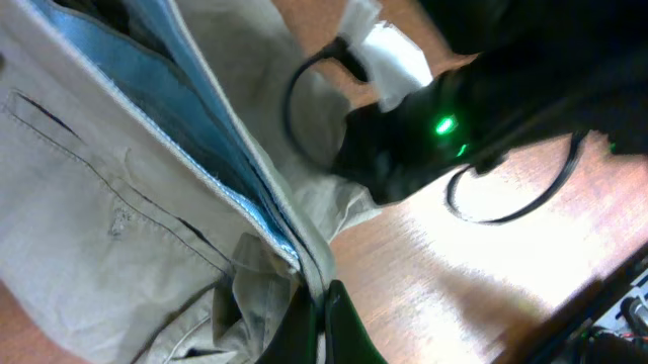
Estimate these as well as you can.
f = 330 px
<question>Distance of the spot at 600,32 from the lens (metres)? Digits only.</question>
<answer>0.110</answer>
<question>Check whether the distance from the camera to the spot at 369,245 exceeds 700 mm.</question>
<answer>no</answer>
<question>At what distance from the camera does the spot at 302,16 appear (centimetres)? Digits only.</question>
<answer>31.8</answer>
